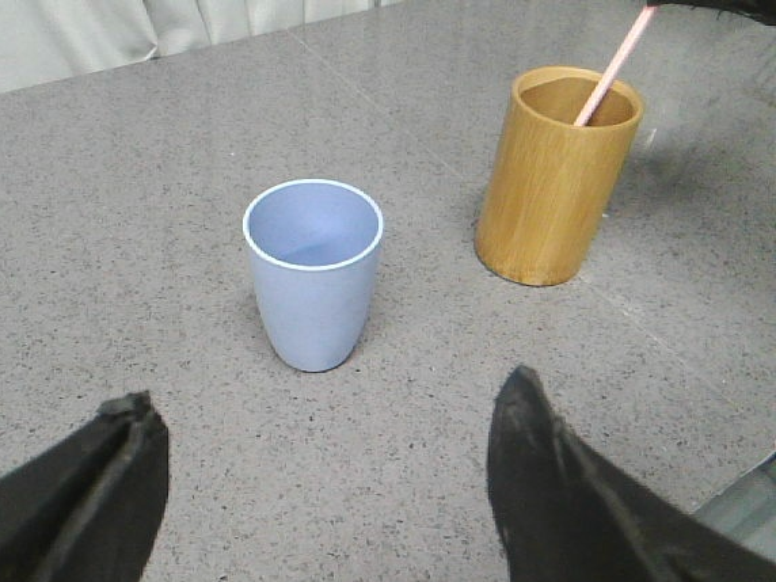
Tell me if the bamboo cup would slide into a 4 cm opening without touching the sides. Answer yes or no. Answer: No.
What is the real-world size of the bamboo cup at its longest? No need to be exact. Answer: 15 cm.
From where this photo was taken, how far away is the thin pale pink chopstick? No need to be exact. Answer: 42 cm.
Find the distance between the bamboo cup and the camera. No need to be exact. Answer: 42 cm.
